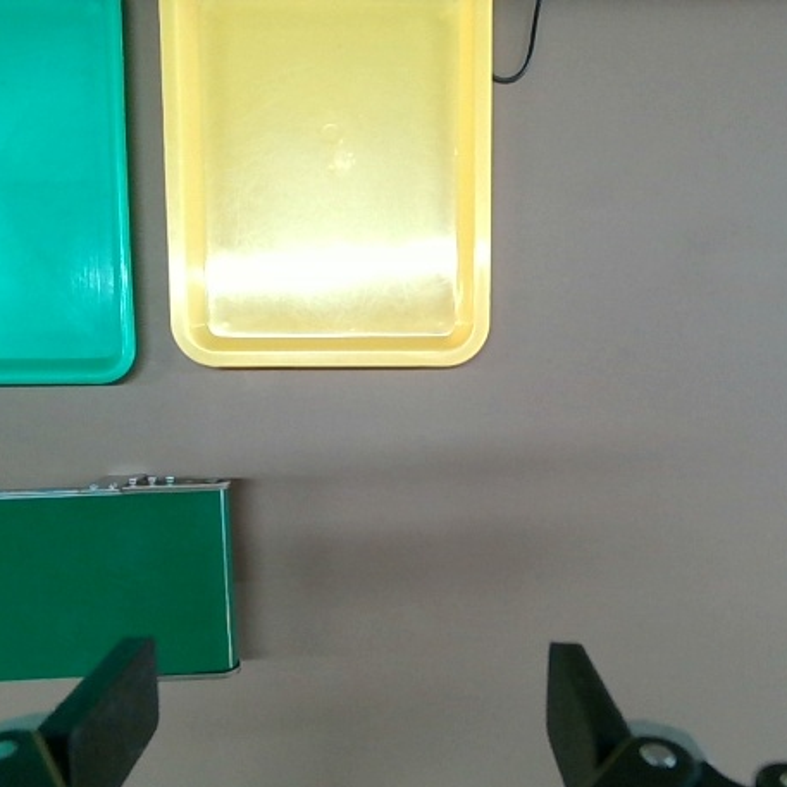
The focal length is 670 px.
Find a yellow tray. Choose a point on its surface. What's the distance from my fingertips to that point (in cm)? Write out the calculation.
Where the fingertips would meet: at (358, 658), depth ≈ 16.4 cm
Yellow tray: at (326, 121), depth ≈ 56.1 cm
Forward = object depth - fingertip depth = 56.1 - 16.4 = 39.7 cm
Right of the fingertips ≈ -5.3 cm
Down from the fingertips ≈ -30.9 cm
Distance = √(forward² + right² + down²) = √(39.7² + (-5.3)² + (-30.9)²) = 50.6 cm
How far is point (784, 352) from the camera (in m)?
0.60
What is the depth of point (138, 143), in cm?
55.5
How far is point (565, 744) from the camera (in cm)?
13.0
